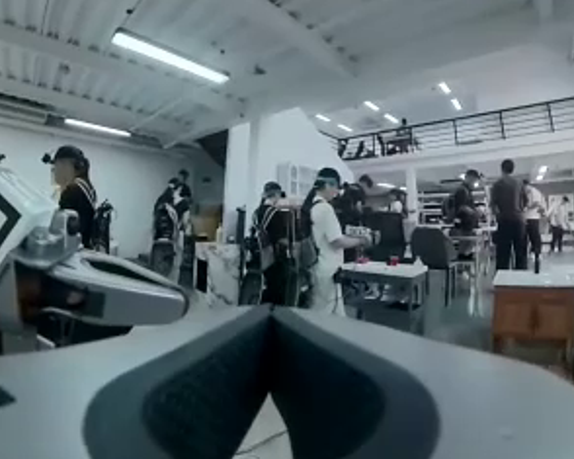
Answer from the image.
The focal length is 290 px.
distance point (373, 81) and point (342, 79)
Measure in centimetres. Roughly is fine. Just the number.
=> 38
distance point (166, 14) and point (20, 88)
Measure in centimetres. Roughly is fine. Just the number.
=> 317
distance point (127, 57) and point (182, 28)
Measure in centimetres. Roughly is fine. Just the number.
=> 101
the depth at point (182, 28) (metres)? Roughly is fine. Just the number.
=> 2.20
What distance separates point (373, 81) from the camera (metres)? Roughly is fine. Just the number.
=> 2.75
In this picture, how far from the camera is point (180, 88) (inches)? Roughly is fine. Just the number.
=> 133
